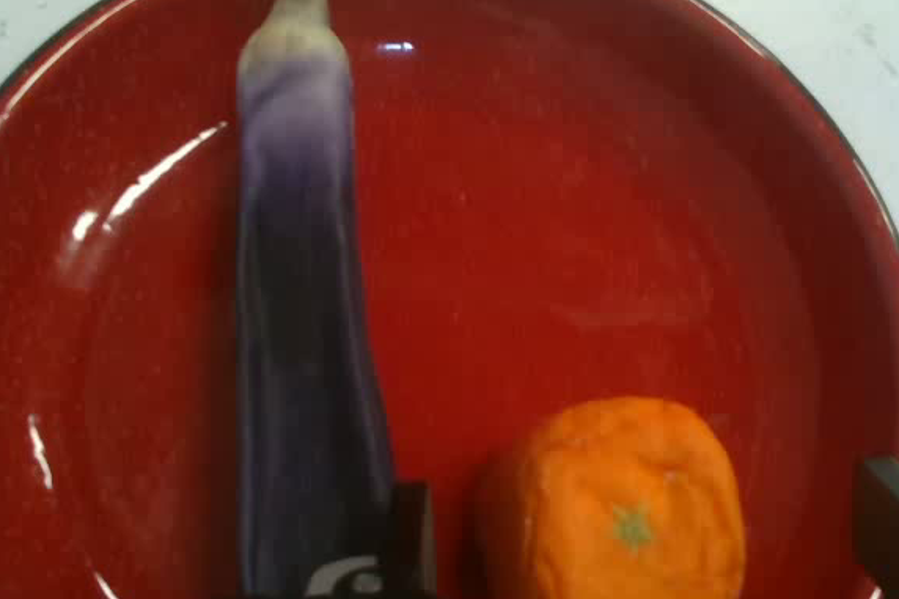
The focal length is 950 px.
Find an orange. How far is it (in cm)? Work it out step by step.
Position in the image: (610, 530)
Edge pixels: (481, 547), (739, 510)
Apparent size = √((739 - 481)² + (547 - 510)²) = 261 px
Actual size ≈ 5.8 cm
Depth = focal length · actual size / apparent size = 950 · 5.8 / 261 = 21.1 cm
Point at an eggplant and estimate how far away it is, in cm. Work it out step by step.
Position in the image: (313, 436)
Edge pixels: (237, 279), (360, 278)
Apparent size = √((360 - 237)² + (279 - 278)²) = 123 px
Actual size ≈ 2.9 cm
Depth = focal length · actual size / apparent size = 950 · 2.9 / 123 = 22.4 cm
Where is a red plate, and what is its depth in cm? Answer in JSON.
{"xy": [613, 205], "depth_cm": 27.9}
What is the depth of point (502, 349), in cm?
25.9
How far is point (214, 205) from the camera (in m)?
0.266
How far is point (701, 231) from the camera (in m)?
0.277
